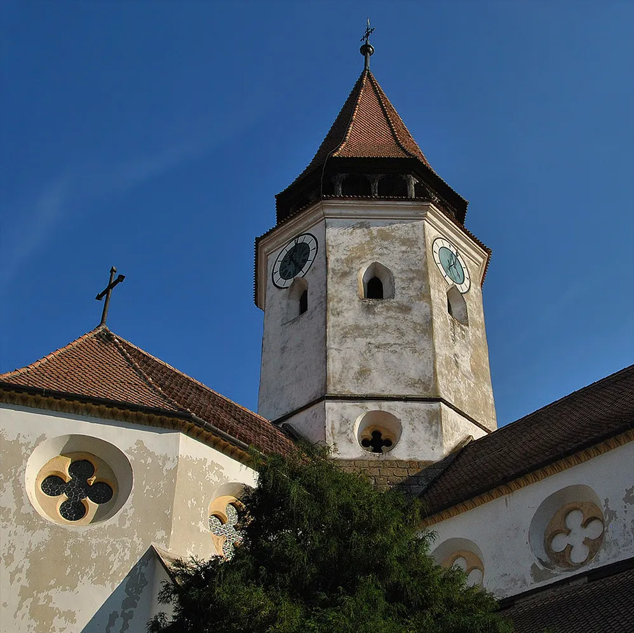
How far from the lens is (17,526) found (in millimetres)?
10852

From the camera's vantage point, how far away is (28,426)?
462 inches

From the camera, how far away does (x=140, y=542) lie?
11.2 metres

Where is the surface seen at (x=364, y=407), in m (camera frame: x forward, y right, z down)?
(17.38, 0.93, 1.77)

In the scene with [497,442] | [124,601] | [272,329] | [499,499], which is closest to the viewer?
[124,601]

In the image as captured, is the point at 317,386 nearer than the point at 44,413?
No

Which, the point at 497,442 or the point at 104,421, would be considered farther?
the point at 497,442

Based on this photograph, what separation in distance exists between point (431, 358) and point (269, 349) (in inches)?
148

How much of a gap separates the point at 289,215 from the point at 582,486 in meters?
10.7

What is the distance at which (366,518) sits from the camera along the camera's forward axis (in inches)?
373

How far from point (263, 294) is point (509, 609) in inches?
440

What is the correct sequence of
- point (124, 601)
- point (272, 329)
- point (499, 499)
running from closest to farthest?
point (124, 601), point (499, 499), point (272, 329)

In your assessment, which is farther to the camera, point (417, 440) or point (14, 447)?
point (417, 440)

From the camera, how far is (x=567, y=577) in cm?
1242

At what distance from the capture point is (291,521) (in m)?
9.32

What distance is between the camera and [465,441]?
1759 cm

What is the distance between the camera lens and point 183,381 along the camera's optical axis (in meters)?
15.8

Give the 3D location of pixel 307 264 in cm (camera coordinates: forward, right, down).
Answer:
(2002, -22, -116)

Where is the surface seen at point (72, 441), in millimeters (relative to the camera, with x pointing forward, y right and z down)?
(11891, -3253, 1662)

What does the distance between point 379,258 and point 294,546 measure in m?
11.2

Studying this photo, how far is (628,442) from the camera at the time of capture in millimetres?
12602

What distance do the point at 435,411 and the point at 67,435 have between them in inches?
308

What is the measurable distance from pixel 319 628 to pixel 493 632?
181 cm
